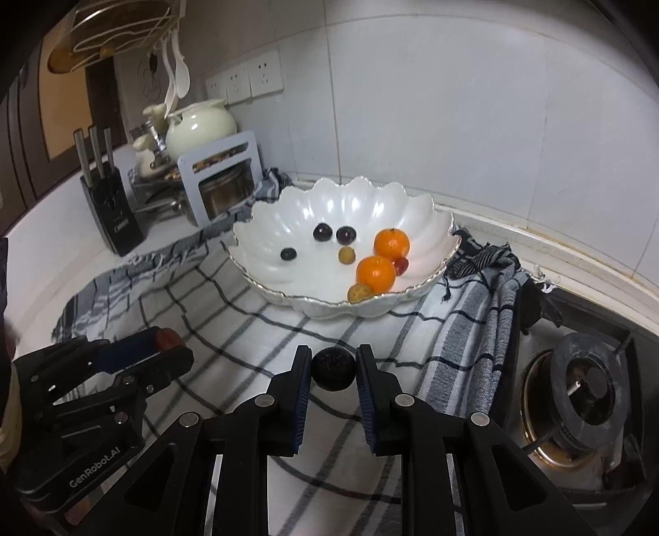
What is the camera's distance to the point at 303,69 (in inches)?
12.81

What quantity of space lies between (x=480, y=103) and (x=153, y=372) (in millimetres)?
435

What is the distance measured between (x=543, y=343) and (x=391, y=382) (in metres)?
0.24

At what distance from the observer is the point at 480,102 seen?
0.774 feet

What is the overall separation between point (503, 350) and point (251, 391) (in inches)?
8.99

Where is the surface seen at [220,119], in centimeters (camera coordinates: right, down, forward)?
(-22.2, -32.2, 38.7)

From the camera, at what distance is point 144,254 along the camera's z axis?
1.353 feet

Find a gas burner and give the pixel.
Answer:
(585,388)

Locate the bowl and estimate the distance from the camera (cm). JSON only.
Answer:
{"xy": [371, 193], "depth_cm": 39.6}

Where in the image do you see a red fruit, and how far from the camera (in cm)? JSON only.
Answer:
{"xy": [402, 265], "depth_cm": 30.1}

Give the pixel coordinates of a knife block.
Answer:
(111, 210)

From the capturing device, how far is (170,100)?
1.214 feet

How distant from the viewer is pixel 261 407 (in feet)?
0.24

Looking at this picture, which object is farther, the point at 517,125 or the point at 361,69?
the point at 361,69

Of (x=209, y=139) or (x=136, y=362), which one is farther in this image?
(x=209, y=139)

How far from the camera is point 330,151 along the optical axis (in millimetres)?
421

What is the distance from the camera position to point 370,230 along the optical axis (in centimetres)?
38.2

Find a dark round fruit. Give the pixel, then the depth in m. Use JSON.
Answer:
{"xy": [333, 367], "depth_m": 0.110}

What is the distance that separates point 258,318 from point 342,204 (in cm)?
23.2

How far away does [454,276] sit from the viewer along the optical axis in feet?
0.98

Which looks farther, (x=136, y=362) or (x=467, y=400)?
(x=467, y=400)

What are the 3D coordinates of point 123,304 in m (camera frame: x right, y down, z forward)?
(-0.354, 0.036, 0.319)
